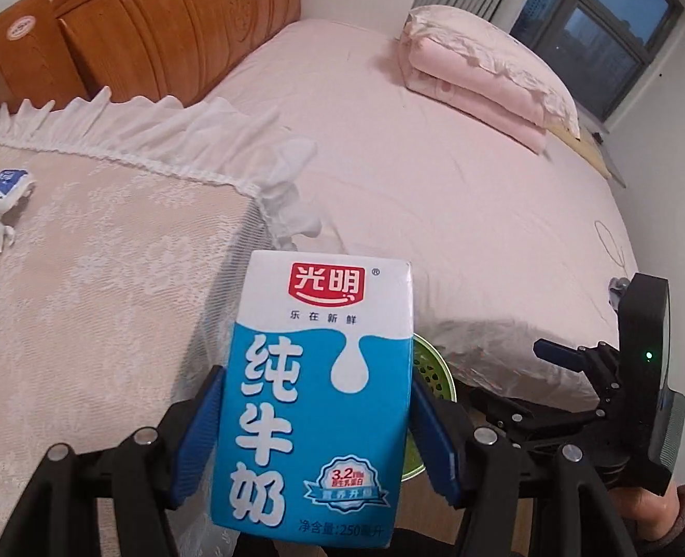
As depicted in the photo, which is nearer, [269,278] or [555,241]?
[269,278]

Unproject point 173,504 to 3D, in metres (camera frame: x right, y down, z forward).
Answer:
(-0.040, 0.055, 0.056)

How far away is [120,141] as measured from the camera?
239mm

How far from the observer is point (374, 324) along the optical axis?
0.111 m

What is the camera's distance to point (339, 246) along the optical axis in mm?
622

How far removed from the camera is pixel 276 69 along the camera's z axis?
902 mm

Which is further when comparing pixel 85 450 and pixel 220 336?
pixel 220 336

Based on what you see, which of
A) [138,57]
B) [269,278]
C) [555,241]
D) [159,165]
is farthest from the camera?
[555,241]

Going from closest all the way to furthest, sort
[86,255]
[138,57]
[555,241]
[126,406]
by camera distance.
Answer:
[126,406], [86,255], [138,57], [555,241]

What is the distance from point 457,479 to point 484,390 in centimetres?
15.7

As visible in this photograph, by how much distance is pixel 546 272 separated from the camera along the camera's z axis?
0.767m

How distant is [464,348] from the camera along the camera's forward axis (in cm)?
66.8

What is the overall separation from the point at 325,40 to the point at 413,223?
103.3cm

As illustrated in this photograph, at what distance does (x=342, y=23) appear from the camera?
129.6 centimetres

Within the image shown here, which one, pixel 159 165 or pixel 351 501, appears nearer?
pixel 351 501

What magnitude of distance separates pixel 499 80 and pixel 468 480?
4.009ft

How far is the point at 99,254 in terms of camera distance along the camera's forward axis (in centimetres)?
19.3

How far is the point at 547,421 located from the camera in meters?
0.153

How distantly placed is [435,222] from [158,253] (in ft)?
2.083

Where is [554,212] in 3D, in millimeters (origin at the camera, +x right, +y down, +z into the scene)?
(749, -242, 932)

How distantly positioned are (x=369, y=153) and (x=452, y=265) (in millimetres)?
352

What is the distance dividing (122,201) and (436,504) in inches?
48.45

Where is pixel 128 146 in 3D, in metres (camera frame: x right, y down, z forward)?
(-0.200, -0.131, 0.237)
